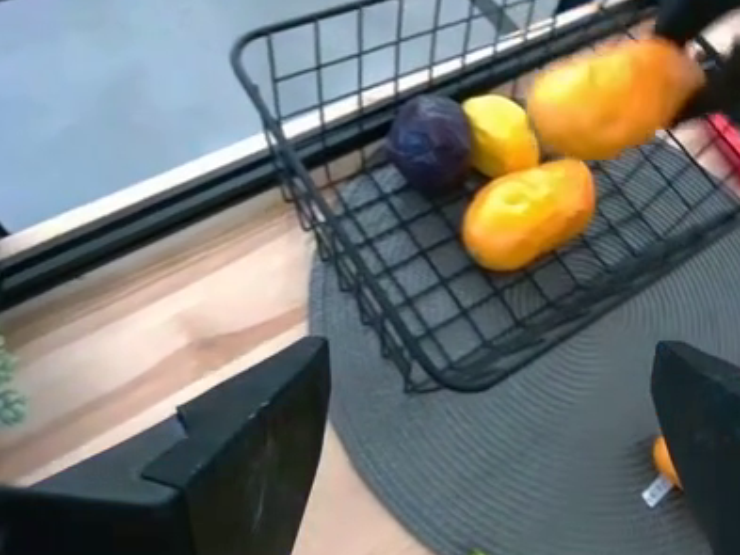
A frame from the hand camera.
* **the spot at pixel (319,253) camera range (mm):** 412
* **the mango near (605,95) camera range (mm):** 294
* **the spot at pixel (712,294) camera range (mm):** 426
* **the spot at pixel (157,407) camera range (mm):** 360
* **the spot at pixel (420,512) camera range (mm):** 345
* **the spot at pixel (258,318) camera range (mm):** 389
